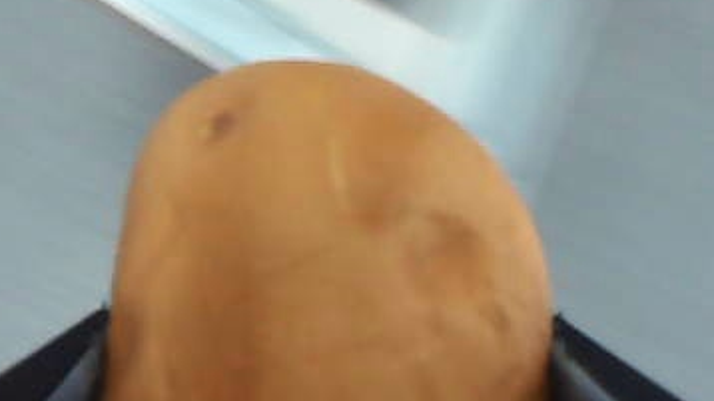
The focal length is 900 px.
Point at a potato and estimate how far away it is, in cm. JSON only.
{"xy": [326, 396], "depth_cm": 9.5}
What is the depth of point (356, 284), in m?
0.100
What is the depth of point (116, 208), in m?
0.278
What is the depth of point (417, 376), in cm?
9.8
